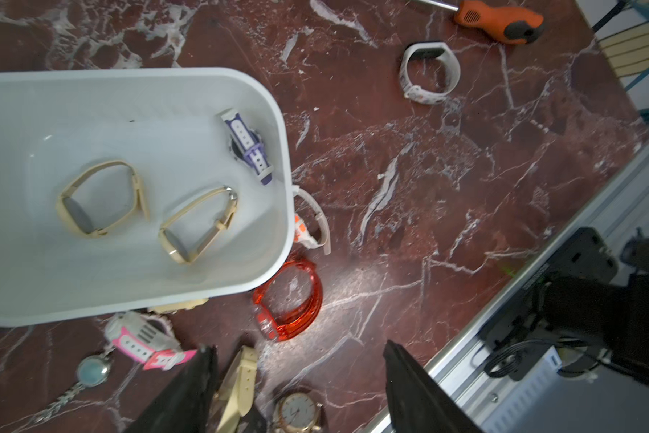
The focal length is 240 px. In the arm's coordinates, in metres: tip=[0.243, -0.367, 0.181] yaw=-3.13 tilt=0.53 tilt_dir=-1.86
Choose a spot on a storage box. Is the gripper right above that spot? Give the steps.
Storage box: at (103, 74)
Where the gripper would land: (273, 274)
Error right in the image ≈ -0.129 m
Error up in the image ≈ 0.154 m
Image right, in the arm's axes = (cos(yaw), sin(yaw)) = (cos(-3.13), sin(-3.13)) = (-1.000, -0.012)
Image up, in the arm's axes = (-sin(yaw), cos(yaw)) = (0.012, -1.000)
Move = error right × image right + error up × image up = -0.129 × (-1.000, -0.012) + 0.154 × (0.012, -1.000) = (0.131, -0.152) m
Target = tip + move = (0.243, -0.367) + (0.131, -0.152) = (0.374, -0.519) m
Distance to move = √(0.131² + (-0.152)²) = 0.201 m
Lined up (within 0.02 m)? 0.201 ≥ 0.02, so no
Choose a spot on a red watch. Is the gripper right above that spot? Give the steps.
Red watch: at (288, 298)
Where the gripper would land: (273, 274)
Error right in the image ≈ 0.017 m
Error up in the image ≈ -0.025 m
Image right, in the arm's axes = (cos(yaw), sin(yaw)) = (cos(-3.13), sin(-3.13)) = (-1.000, -0.012)
Image up, in the arm's axes = (-sin(yaw), cos(yaw)) = (0.012, -1.000)
Move = error right × image right + error up × image up = 0.017 × (-1.000, -0.012) + (-0.025) × (0.012, -1.000) = (-0.017, 0.025) m
Target = tip + move = (0.243, -0.367) + (-0.017, 0.025) = (0.226, -0.342) m
Distance to move = √((-0.017)² + 0.025²) = 0.030 m
Lined up (within 0.02 m)? 0.030 ≥ 0.02, so no
